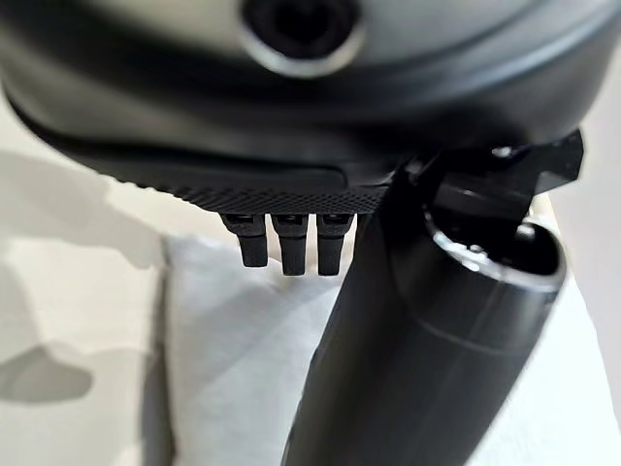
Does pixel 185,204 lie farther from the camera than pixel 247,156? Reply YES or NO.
YES.
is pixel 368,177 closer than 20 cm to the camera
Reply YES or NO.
YES.
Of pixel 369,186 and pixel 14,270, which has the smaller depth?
Pixel 369,186.
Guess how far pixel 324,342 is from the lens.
9.0 cm.
